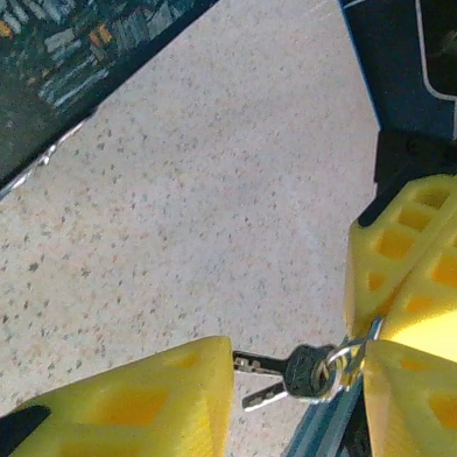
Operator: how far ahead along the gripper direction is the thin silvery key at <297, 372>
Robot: Around 0.6 in
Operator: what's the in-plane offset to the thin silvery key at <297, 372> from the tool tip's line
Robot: 0.0 in right, 0.8 in down
